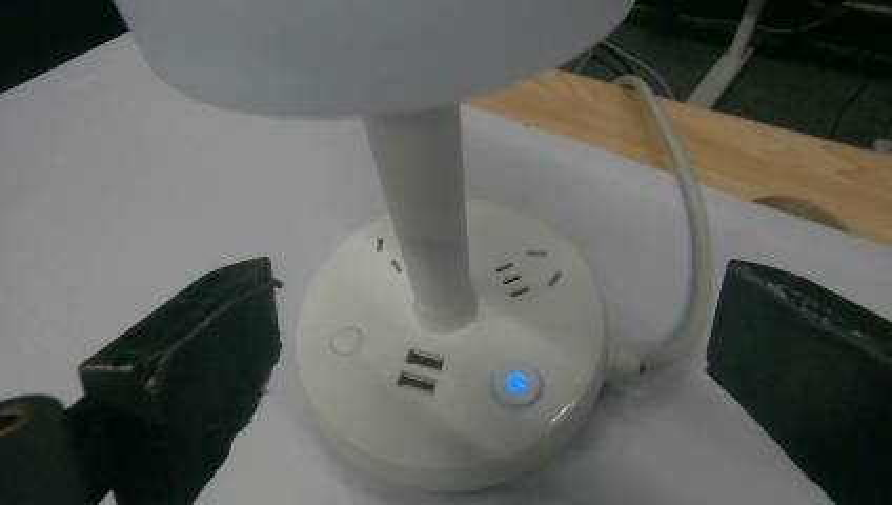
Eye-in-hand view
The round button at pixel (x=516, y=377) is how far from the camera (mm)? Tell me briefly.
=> 151 millimetres or so.
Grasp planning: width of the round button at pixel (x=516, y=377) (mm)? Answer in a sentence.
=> I'd say 16 millimetres.
